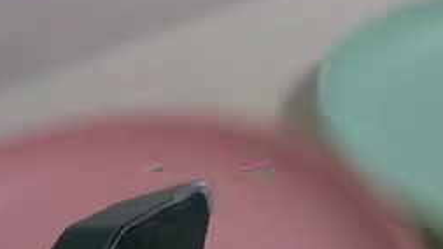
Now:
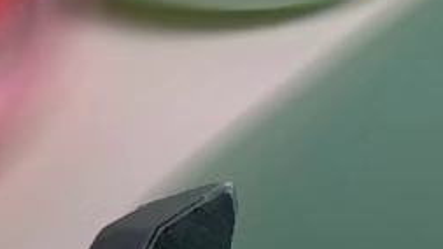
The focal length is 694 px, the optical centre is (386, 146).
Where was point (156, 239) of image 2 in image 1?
on the gripper
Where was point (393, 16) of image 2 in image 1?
out of view
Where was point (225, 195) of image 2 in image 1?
on the gripper
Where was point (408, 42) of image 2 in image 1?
out of view
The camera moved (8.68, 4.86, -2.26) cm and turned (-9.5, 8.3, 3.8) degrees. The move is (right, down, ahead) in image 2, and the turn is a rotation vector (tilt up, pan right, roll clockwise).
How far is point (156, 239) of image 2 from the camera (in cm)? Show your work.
Match in image 1: it moves with the camera, so can't triangulate
Estimated depth ≈ 7.4 cm
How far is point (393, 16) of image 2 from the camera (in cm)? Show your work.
Match in image 1: out of view, so can't triangulate
Estimated depth ≈ 27.6 cm
